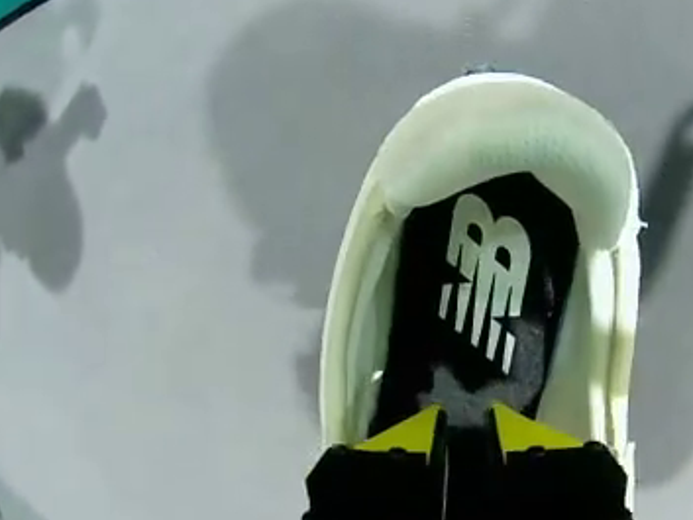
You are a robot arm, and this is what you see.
Query: What's the distance to the spot at pixel x=387, y=118 from the camera position?
Result: about 0.176m
Query: So how far away from us is the spot at pixel x=652, y=468 in this picture?
Result: about 0.163m
Query: Checking: how far is the spot at pixel x=387, y=118 from the spot at pixel x=652, y=468?
Result: about 0.232m
Query: What's the range from the camera to the spot at pixel x=273, y=332?
Result: about 0.196m
Query: how far is the spot at pixel x=120, y=191 from the spot at pixel x=273, y=332 in real life
Result: about 0.119m
